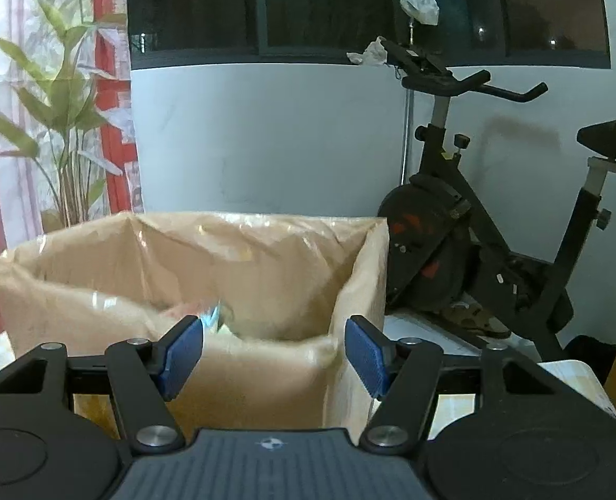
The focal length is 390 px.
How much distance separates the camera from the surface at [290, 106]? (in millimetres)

1343 millimeters

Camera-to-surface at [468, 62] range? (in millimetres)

1406 millimeters

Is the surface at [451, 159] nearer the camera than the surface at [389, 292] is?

yes

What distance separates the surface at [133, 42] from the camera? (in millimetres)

1118 millimeters

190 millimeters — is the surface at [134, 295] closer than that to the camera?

no

